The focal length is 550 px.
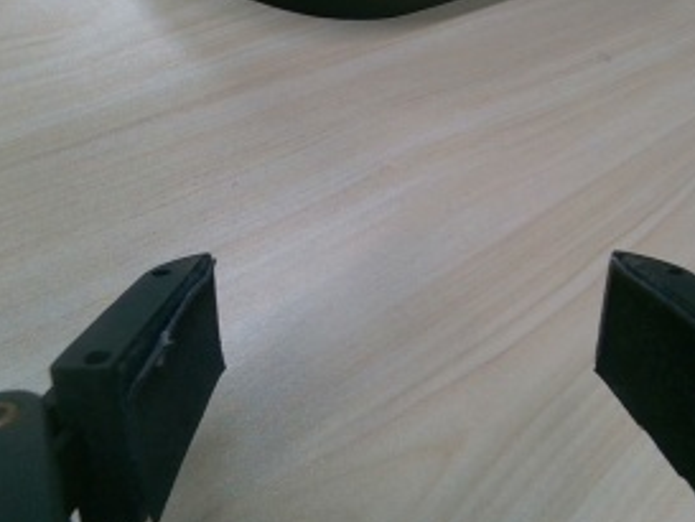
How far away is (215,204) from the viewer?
0.497 ft

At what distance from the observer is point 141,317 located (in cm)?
7.5

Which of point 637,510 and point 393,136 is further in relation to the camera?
point 393,136

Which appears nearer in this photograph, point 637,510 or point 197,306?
point 197,306

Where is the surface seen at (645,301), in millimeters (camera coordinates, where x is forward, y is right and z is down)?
(84, 46, 6)

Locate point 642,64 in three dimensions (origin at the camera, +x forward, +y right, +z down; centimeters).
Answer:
(23.7, 12.9, -8.6)

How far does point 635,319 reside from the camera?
3.41 inches

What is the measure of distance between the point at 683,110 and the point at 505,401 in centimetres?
16.4

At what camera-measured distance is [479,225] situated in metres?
0.172

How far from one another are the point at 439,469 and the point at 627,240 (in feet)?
0.350

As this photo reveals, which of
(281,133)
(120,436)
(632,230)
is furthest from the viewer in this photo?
(632,230)

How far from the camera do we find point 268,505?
0.399ft

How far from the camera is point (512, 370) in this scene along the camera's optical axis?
152 mm

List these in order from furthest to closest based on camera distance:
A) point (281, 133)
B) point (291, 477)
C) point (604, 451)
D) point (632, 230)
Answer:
1. point (632, 230)
2. point (281, 133)
3. point (604, 451)
4. point (291, 477)

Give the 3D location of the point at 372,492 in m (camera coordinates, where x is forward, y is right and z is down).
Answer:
(0.128, 0.006, 0.054)

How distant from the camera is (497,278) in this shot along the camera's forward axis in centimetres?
16.5

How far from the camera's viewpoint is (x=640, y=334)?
0.282 feet

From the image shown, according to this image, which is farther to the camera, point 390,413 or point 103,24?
point 103,24

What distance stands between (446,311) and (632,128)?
0.123 metres

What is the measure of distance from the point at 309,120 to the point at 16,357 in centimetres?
10.3

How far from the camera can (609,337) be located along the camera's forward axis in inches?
3.72

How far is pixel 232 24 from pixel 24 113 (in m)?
0.072

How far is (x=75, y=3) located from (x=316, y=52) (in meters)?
0.077
